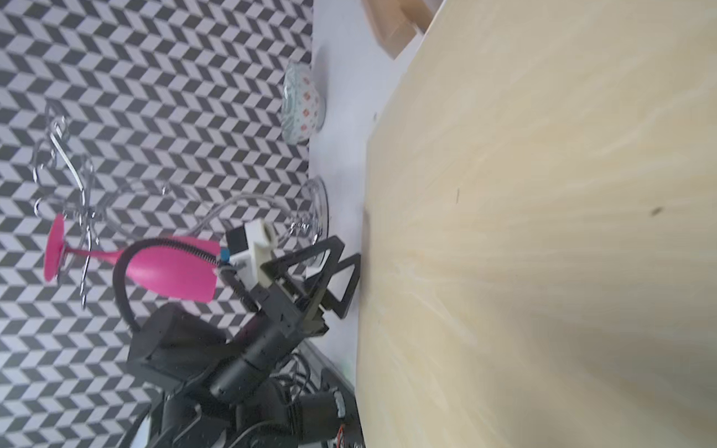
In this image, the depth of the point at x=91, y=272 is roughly 63 cm.
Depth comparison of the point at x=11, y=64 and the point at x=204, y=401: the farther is the point at x=11, y=64.
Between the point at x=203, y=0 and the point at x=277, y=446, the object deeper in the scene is the point at x=203, y=0.
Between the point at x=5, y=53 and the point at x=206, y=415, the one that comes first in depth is the point at x=206, y=415.
